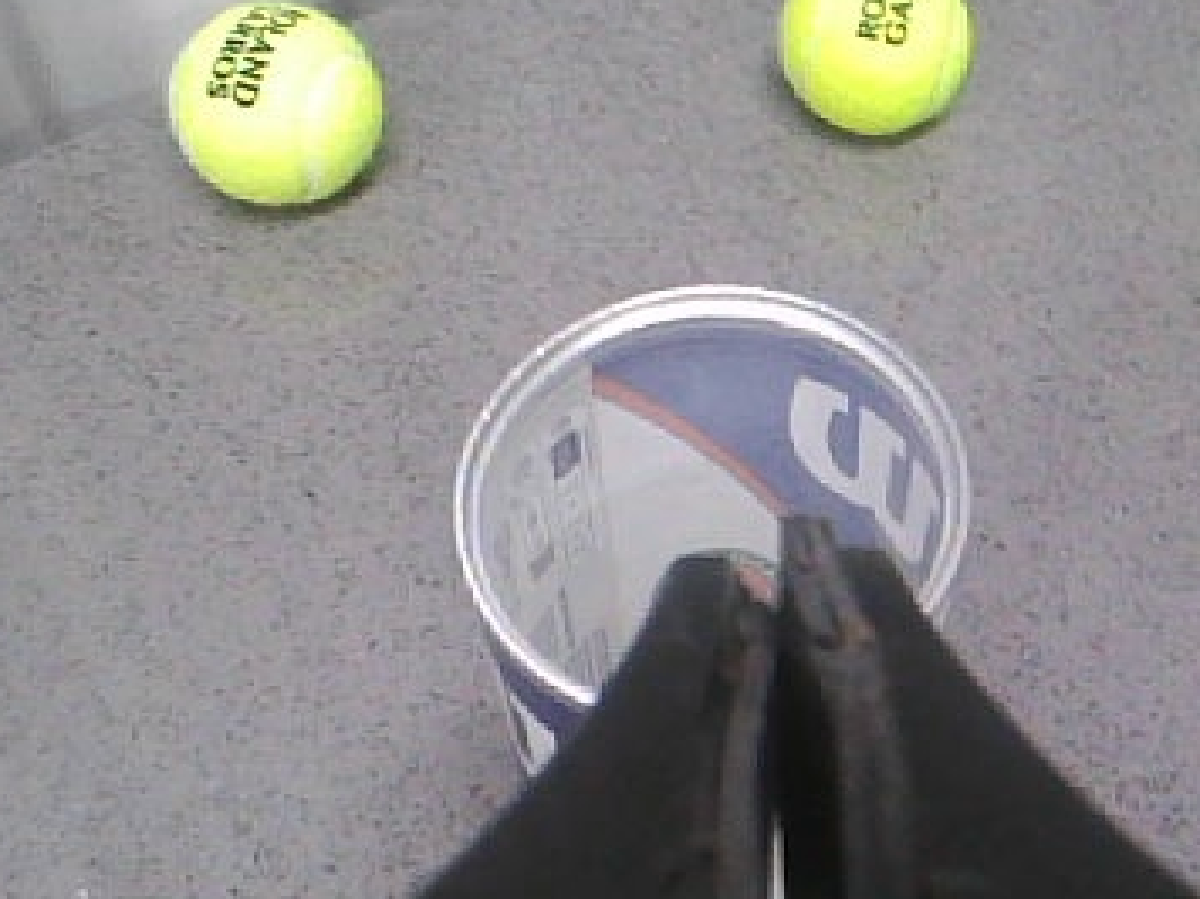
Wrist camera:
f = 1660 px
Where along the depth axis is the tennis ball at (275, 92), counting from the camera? about 50.6 cm
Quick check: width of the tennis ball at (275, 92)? about 6.5 cm
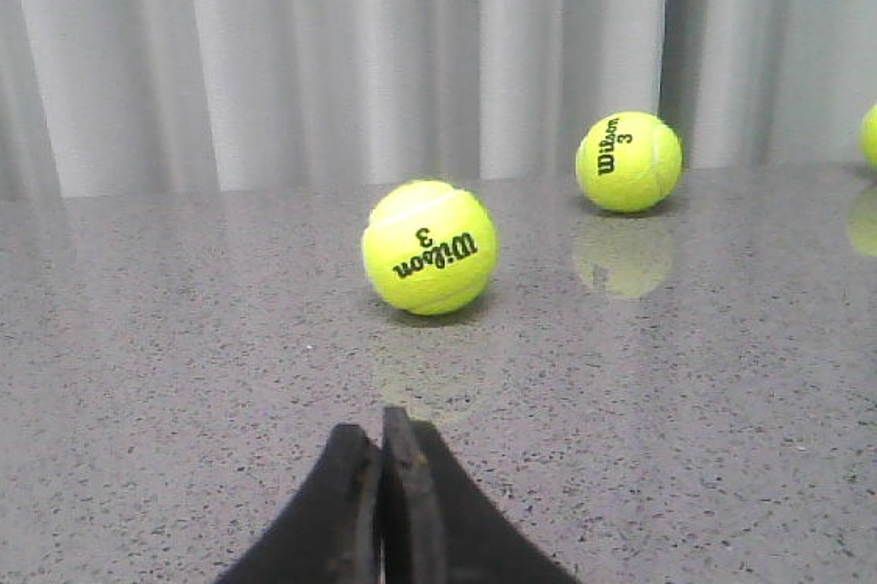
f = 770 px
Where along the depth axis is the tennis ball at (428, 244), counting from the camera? about 36.1 cm
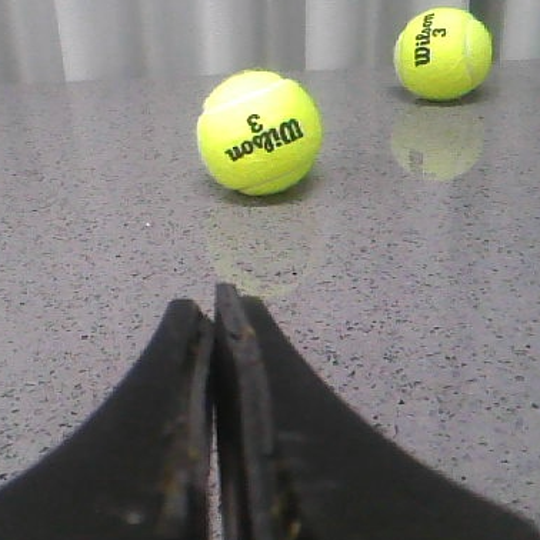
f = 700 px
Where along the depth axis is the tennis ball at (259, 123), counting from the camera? about 35.7 cm
